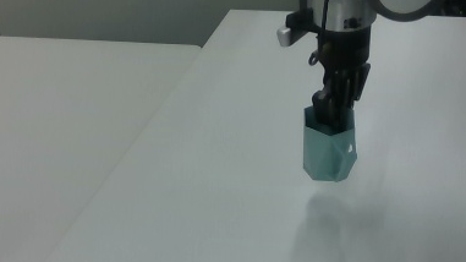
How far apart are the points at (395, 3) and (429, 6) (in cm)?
4.2
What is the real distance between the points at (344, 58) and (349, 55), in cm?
0.7
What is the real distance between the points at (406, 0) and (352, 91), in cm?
25.5
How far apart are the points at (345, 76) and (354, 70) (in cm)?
2.4
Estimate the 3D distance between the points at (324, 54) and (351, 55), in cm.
3.8
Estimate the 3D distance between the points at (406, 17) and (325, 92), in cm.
20.0
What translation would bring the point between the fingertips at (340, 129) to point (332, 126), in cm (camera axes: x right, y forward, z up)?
-1.7, -1.8, 0.2
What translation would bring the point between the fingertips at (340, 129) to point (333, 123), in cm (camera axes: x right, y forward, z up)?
-1.6, -2.3, 0.7
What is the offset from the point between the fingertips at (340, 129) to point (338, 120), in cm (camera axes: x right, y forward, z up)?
-1.0, -3.2, 1.0
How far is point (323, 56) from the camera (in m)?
1.070
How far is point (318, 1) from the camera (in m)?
1.019
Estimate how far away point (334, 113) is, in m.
1.109
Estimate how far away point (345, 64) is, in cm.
106.0
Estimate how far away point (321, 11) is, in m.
1.023
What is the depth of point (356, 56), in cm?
105.5
